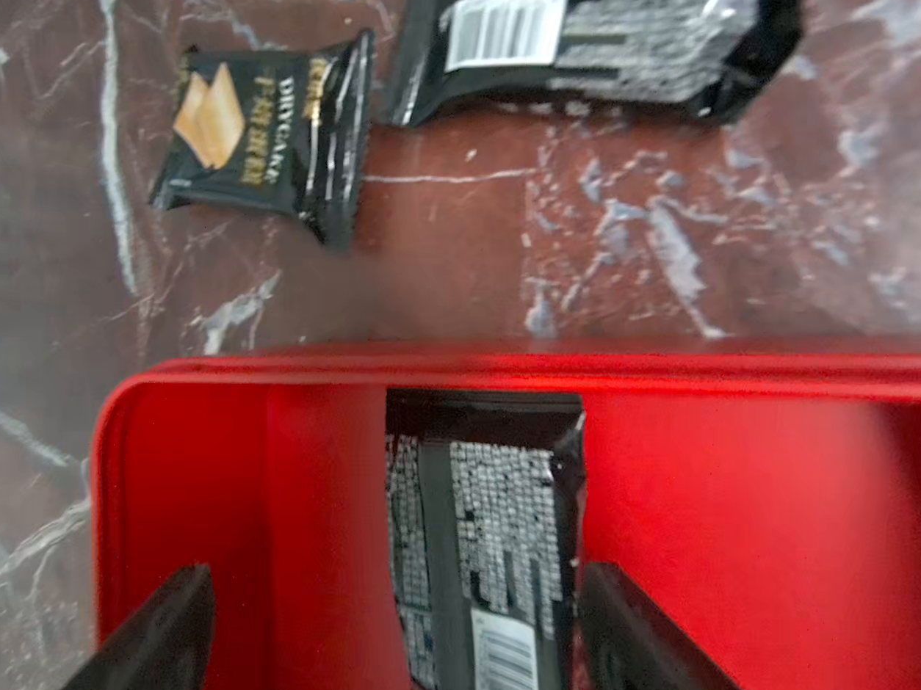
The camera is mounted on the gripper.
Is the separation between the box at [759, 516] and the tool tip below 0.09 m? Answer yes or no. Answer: Yes.
